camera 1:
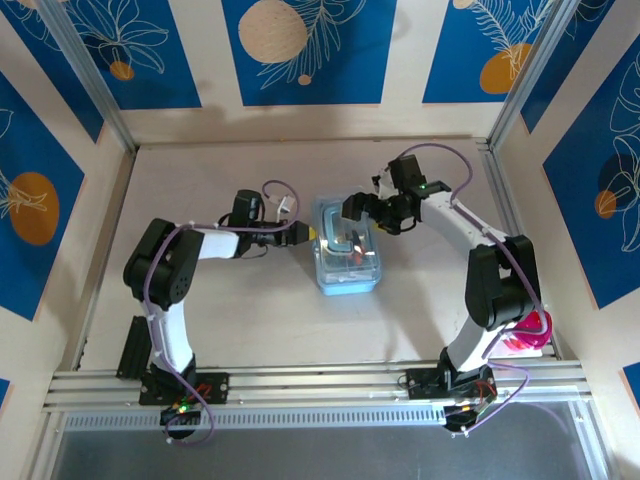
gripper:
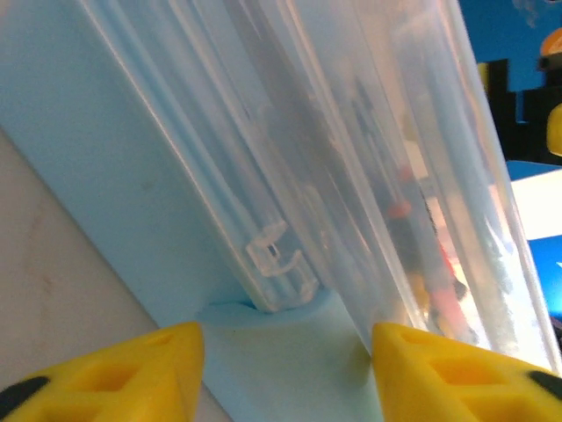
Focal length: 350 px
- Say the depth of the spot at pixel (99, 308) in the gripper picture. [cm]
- 12.1 cm
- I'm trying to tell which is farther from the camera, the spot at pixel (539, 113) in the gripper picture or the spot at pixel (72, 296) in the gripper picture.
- the spot at pixel (539, 113) in the gripper picture
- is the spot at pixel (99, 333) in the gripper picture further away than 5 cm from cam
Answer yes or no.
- yes
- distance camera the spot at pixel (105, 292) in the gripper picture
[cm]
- 12.4 cm
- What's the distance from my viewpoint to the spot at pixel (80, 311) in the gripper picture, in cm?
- 11.5 cm
